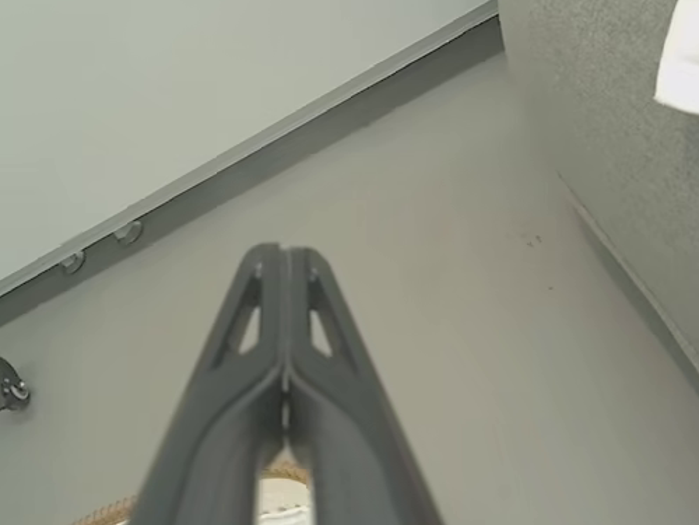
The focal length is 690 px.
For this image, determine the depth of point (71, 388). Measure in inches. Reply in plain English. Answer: Close to 30.7 in.
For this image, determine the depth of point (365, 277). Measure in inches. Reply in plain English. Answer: Close to 27.1 in.
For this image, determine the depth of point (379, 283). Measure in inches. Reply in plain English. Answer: Close to 26.7 in.
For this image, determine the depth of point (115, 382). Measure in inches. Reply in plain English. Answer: Close to 29.7 in.
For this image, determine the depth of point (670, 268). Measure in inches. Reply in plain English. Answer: Close to 13.6 in.
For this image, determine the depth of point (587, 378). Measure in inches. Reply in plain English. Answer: Close to 21.4 in.
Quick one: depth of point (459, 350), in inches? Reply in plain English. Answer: The depth is 23.6 in.
